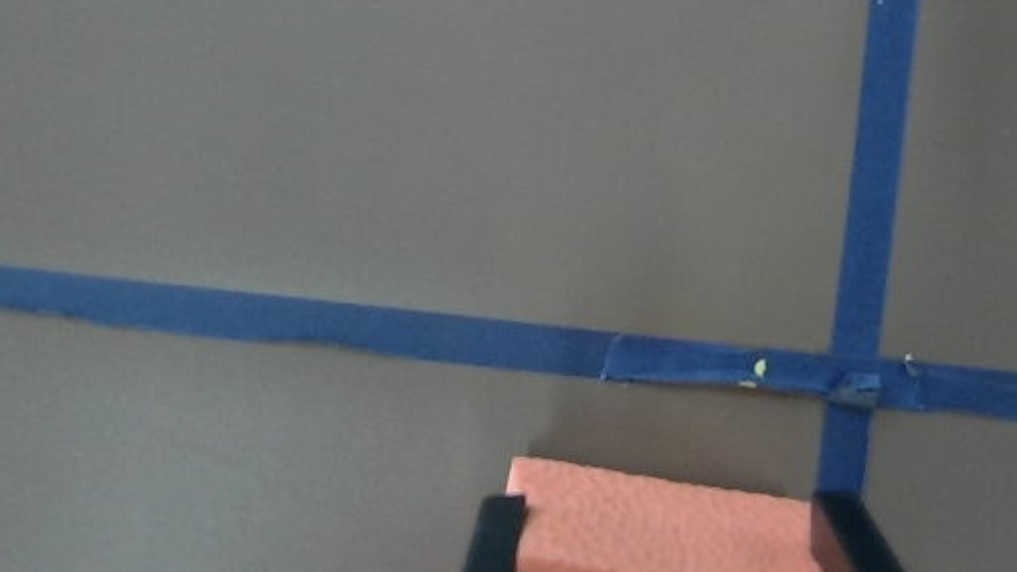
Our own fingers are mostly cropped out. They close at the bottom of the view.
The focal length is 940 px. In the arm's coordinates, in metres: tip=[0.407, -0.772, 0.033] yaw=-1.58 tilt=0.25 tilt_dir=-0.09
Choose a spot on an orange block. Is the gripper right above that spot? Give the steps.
Orange block: pixel (674, 558)
Going straight down, the gripper lands at: (668, 547)
Offset right in the picture ≈ 0.000 m
Offset up in the picture ≈ 0.000 m
Picture right, in the arm's axes = (cos(yaw), sin(yaw)) = (cos(-1.58), sin(-1.58)) = (-0.009, -1.000)
Picture up, in the arm's axes = (-sin(yaw), cos(yaw)) = (1.000, -0.009)
Move = offset right * picture right + offset up * picture up = 0.000 * (-0.009, -1.000) + 0.000 * (1.000, -0.009) = (0.000, 0.000) m
New position = tip + move = (0.407, -0.772) + (0.000, 0.000) = (0.407, -0.772) m
Length of the move = sqrt(0.000^2 + 0.000^2) = 0.000 m
Lined up (within 0.02 m)? 0.000 < 0.02, so yes
